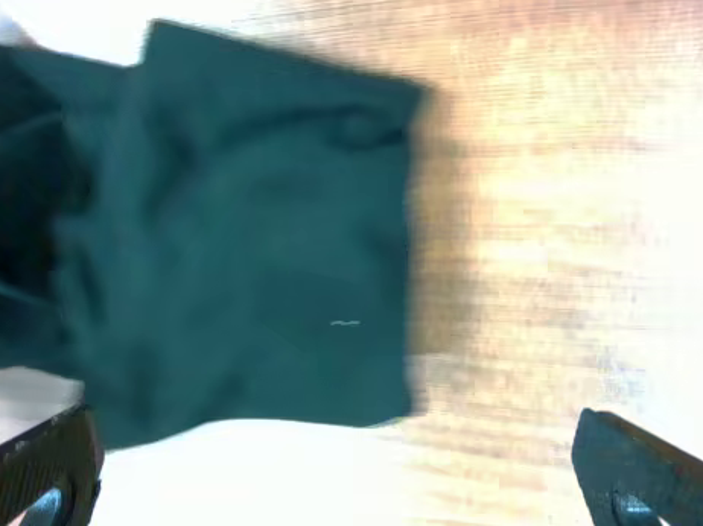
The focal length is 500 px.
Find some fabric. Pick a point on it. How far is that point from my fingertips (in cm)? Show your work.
Where the fingertips would meet: pixel (347, 432), depth ≈ 9.5 cm
Fabric: pixel (137, 234), depth ≈ 24.6 cm
Ahead = object depth − fingertip depth = 24.6 − 9.5 = 15.1 cm
Right of the fingertips ≈ -10.5 cm
Down from the fingertips ≈ -4.3 cm
Straight-line distance = √(ahead² + right² + down²) = √(15.1² + (-10.5)² + (-4.3)²) = 18.9 cm
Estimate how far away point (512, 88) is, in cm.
19.9
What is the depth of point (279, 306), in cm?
23.3
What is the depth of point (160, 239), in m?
0.243
